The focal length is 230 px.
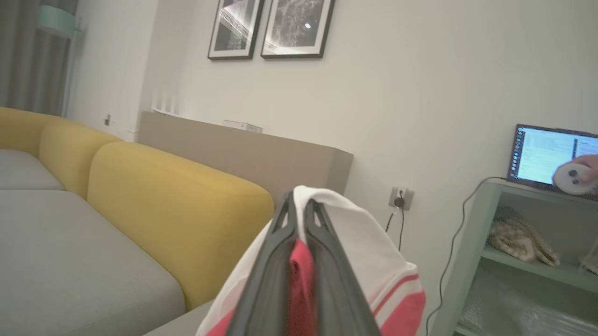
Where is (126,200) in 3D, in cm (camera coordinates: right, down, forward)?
(-82.6, 11.0, 106.8)

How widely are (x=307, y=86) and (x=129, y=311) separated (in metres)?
1.21

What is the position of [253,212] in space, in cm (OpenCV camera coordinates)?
(-16.5, 12.6, 82.9)

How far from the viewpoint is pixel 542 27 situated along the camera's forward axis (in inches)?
31.53

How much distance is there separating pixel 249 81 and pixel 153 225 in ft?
3.35

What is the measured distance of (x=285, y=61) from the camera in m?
1.34

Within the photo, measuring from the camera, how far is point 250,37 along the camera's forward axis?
4.692 ft

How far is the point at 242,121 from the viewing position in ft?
4.85

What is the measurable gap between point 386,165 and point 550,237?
641 mm

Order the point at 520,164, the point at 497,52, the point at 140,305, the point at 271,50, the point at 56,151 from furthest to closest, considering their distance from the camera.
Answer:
the point at 56,151
the point at 271,50
the point at 497,52
the point at 520,164
the point at 140,305

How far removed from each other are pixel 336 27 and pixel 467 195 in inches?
41.04

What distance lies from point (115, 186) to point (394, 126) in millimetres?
1419

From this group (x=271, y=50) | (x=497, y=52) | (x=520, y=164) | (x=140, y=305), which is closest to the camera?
(x=140, y=305)

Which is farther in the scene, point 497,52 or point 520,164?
point 497,52

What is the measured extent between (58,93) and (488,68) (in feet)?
13.67

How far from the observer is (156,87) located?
1.71m

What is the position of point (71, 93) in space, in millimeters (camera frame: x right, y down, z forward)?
(-2693, -999, 2545)

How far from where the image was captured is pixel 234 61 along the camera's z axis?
153.8 centimetres

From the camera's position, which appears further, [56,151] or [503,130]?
[56,151]

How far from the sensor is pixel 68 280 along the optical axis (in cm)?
58.9

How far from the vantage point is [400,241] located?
1.01 metres

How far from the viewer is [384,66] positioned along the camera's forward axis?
1077 millimetres
